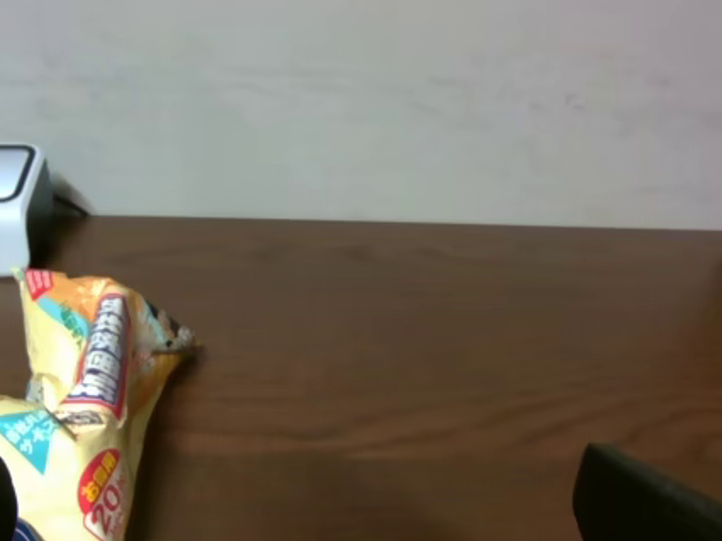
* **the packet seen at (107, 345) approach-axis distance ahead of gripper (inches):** 6.5
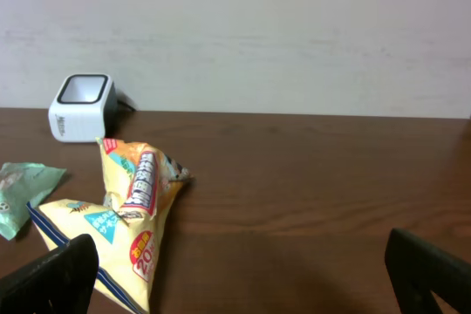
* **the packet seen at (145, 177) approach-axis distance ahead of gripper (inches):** 6.5
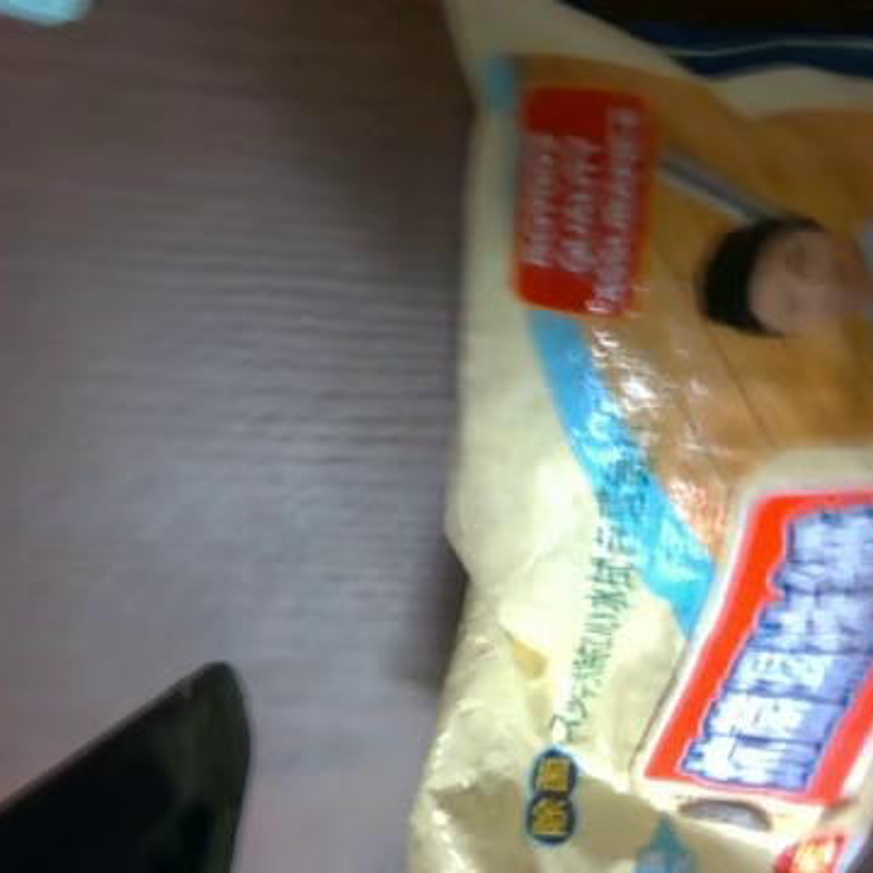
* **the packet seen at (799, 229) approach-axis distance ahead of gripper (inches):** 1.7
